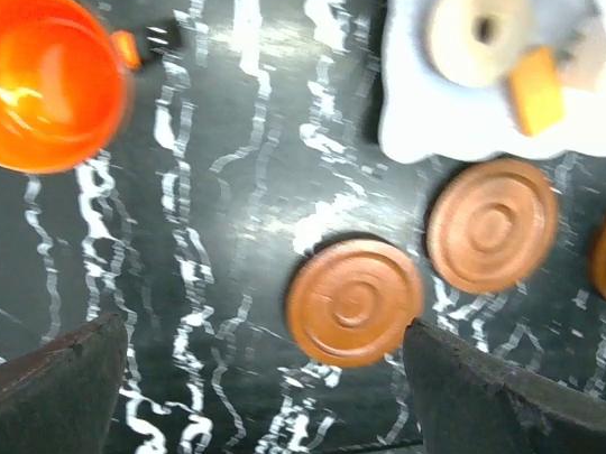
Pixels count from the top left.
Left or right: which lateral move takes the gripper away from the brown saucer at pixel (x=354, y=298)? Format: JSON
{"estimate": "left"}
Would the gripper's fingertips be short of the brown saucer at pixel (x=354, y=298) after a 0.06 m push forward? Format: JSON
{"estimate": true}
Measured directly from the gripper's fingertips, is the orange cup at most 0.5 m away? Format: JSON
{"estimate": true}
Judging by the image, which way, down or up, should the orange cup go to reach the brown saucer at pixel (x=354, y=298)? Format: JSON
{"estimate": "down"}
